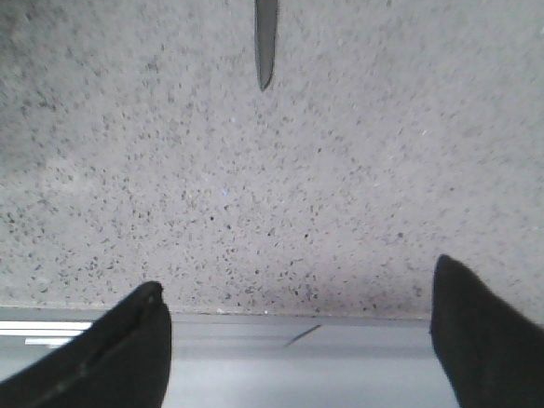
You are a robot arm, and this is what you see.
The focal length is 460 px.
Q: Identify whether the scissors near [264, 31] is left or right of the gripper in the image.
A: For the scissors near [264, 31], it's left.
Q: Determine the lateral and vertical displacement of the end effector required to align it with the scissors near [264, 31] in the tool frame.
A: Move the gripper 2.5 centimetres left and 6.0 centimetres up.
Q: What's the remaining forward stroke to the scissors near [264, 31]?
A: Approximately 21.5 centimetres.
